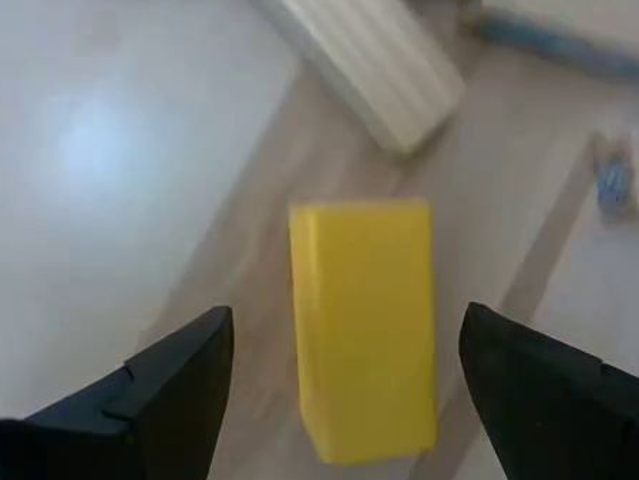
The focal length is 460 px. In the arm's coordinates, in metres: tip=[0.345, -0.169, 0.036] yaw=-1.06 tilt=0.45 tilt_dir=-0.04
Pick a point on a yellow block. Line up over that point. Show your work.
Yellow block: at (362, 274)
Where the gripper would land: (344, 329)
Gap right in the image ≈ 0.001 m
Gap up in the image ≈ 0.013 m
Image right, in the arm's axes = (cos(yaw), sin(yaw)) = (cos(-1.06), sin(-1.06)) = (0.489, -0.872)
Image up, in the arm's axes = (-sin(yaw), cos(yaw)) = (0.872, 0.489)
Move = gap right × image right + gap up × image up = 0.001 × (0.489, -0.872) + 0.013 × (0.872, 0.489) = (0.012, 0.005) m
Goal = tip + move = (0.345, -0.169) + (0.012, 0.005) = (0.357, -0.164) m
Length of the move = √(0.012² + 0.005²) = 0.013 m
Already lined up (within 0.02 m)? 0.013 < 0.02, so yes
